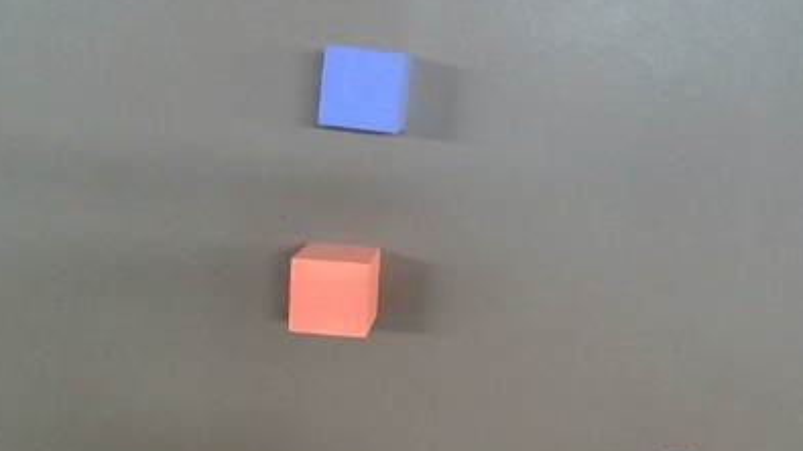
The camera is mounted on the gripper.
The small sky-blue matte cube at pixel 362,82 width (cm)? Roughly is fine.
6 centimeters

